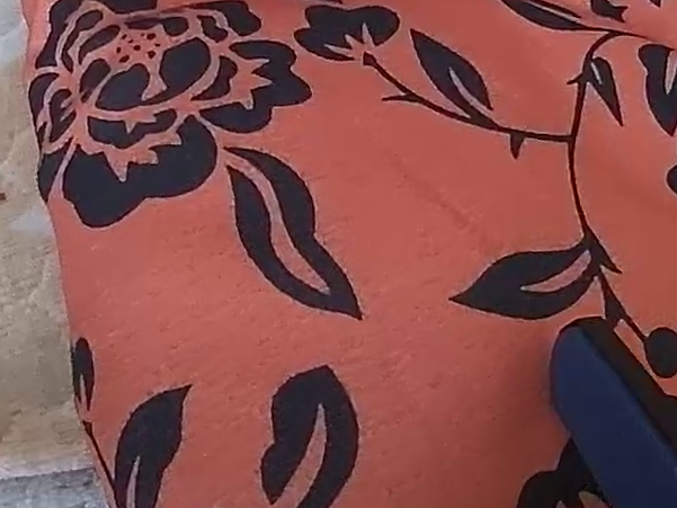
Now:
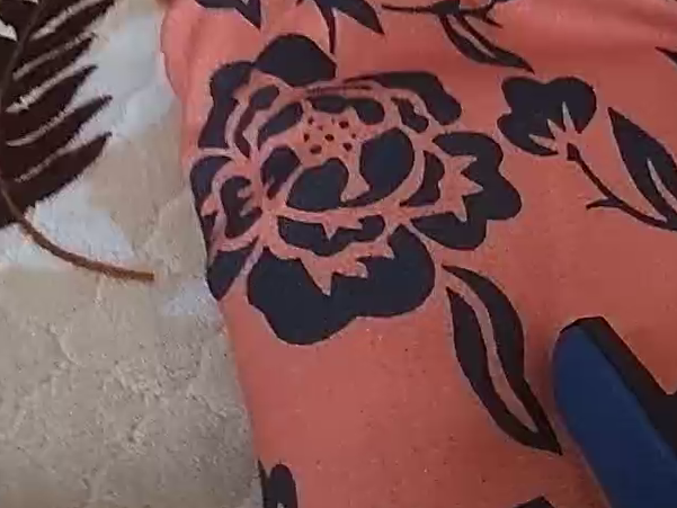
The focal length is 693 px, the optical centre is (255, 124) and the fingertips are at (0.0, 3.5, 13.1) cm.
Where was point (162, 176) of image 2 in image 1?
[19, 107]
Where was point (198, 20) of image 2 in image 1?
out of view
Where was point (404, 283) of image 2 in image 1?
[189, 165]
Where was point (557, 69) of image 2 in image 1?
[365, 0]
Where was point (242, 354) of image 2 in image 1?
[60, 245]
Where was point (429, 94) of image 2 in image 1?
[233, 13]
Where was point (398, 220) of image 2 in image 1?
[188, 111]
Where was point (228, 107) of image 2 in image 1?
[60, 31]
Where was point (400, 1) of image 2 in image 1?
out of view
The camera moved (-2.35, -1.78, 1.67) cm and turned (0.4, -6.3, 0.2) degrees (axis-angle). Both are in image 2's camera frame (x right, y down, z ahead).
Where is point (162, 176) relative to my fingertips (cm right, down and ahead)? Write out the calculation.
Same point in image 1: (19, 107)
Lens distortion: small
Corrected for the turn = (19, 107) rotated by (-0.4, 6.3, -0.2) degrees = (101, 113)
Disparity in y = 113 − 176 = -63 px
Pixels from centre = 113 − 124 = -11 px
Depth = (focal length × move down − pixels from centre × move ahead) ÷ disparity = (693 × (-1.78) − (-11) × 1.67) ÷ (-63) = (-1233.54 − (-18.37)) ÷ (-63) = -1215.17 ÷ (-63) = 19.3 cm
Right of the camera = (x − centre x) × depth ÷ focal length = (162 − 255) × 19.3 ÷ 693 = -2.6 cm
Down from the camera = (y − centre y) × depth ÷ focal length = (176 − 124) × 19.3 ÷ 693 = 1.4 cm
Offset = (right, down, depth) − fingertips = (-2.6, 1.4, 19.3) − (0.0, 3.5, 13.1) = (-2.6, -2.1, 6.2) cm
Between the fingers? no
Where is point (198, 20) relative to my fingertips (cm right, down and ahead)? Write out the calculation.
Same point in image 1: out of view, so can't triangulate
Depth by eye ≈ 16.7 cm
Right of the camera = (x − centre x) × depth ÷ focal length = (198 − 255) × 16.7 ÷ 693 = -1.4 cm
Down from the camera = (y − centre y) × depth ÷ focal length = (20 − 124) × 16.7 ÷ 693 = -2.5 cm
Offset = (right, down, depth) − fingertips = (-1.4, -2.5, 16.7) − (0.0, 3.5, 13.1) = (-1.4, -6.0, 3.6) cm
Between the fingers? no
